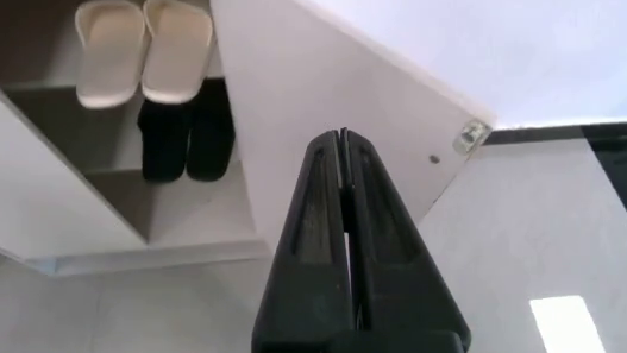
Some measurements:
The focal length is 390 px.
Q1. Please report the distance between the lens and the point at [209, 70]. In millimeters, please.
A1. Approximately 562 mm.

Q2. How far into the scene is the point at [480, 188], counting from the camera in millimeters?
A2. It's about 1240 mm away.

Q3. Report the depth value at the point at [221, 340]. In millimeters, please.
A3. 1033 mm, roughly.

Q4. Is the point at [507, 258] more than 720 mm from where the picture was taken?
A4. Yes

